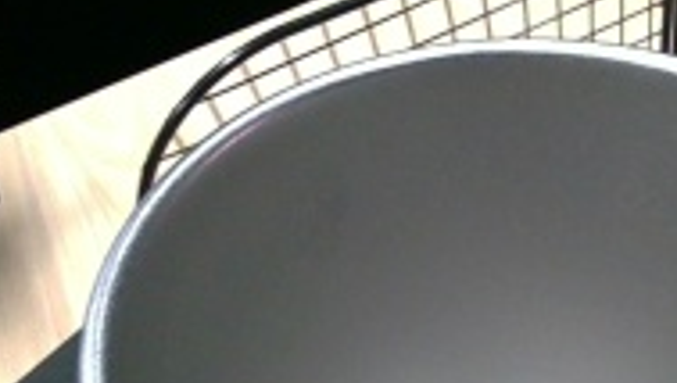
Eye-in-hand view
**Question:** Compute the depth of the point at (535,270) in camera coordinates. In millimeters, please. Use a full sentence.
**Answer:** Looking through the camera, the point at (535,270) is about 105 millimeters away.

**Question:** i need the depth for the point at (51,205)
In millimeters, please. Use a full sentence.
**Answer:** Relative to the camera, the point at (51,205) sits at a depth of 470 millimeters.

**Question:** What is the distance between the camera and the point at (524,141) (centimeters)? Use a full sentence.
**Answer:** The point at (524,141) sits 9.7 centimeters from the camera.

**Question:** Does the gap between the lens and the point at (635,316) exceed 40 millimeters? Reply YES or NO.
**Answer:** YES

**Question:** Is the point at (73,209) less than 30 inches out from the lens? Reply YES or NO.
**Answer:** YES

